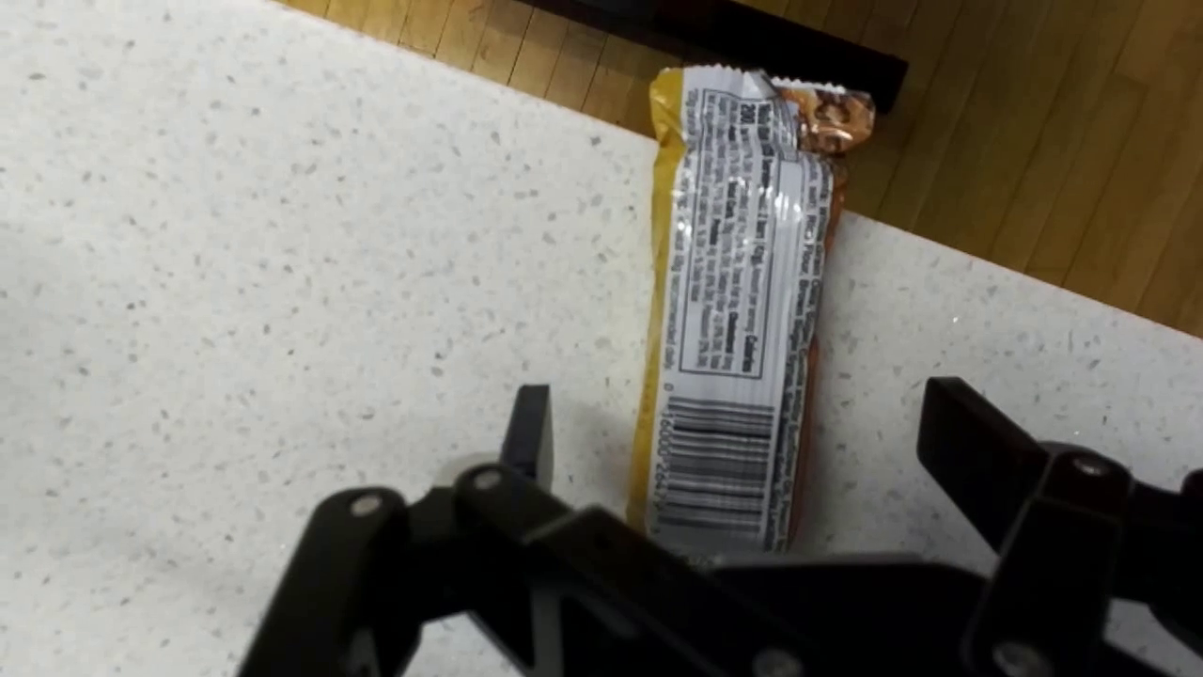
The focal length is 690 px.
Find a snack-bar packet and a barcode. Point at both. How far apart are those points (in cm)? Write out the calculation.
Snack-bar packet: at (754, 130), depth ~ 16.5 cm
Barcode: at (716, 448), depth ~ 16.2 cm
Difference in the image plane ~ 7.7 cm
Depth difference = 16.5 - 16.2 = 0.3 cm
Distance = sqrt(difference in the image plane**2 + depth difference**2) = sqrt(7.7**2 + 0.3**2) = 7.7 cm
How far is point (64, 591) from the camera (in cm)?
20.1
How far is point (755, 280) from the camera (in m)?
0.16
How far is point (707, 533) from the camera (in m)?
0.17
